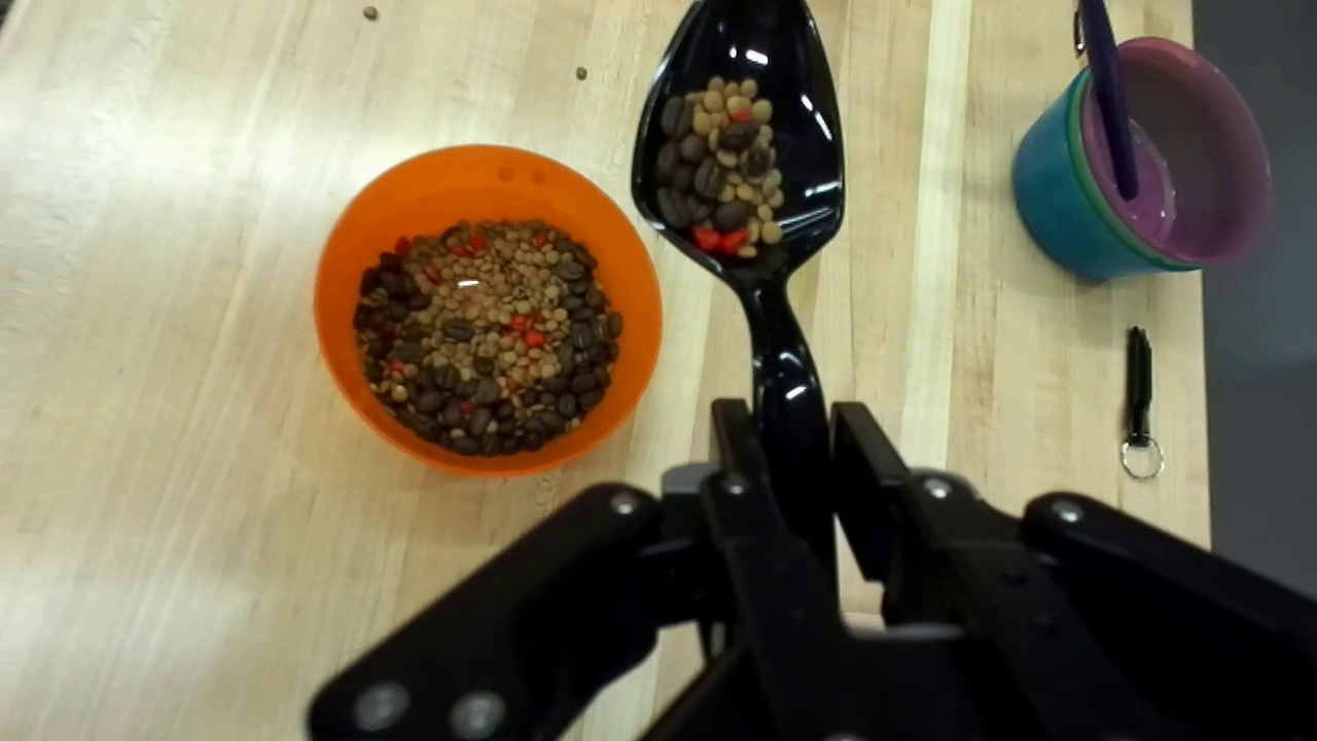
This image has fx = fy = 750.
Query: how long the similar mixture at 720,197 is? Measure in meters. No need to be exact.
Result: 0.04 meters
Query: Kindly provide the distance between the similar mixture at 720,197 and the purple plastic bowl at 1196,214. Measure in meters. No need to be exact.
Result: 0.37 meters
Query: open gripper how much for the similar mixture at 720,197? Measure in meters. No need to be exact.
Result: 0.03 meters
